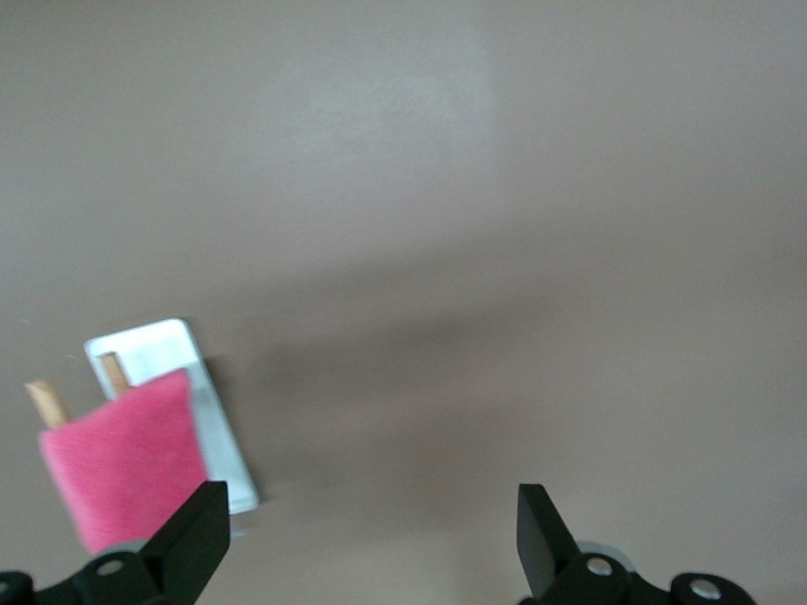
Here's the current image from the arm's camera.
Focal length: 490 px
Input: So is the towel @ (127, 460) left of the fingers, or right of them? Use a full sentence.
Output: To bring the tool in line with the towel @ (127, 460), nudge it left.
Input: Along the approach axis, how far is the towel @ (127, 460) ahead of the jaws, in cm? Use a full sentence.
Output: Ignoring sideways offset, the towel @ (127, 460) is ahead of the fingertips along the gripper's pointing direction by 23.0 cm.
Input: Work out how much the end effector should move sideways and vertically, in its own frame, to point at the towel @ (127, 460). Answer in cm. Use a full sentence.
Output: The alignment correction needed for the towel @ (127, 460) in the gripper frame is 22.1 cm to the left and 8.5 cm down.
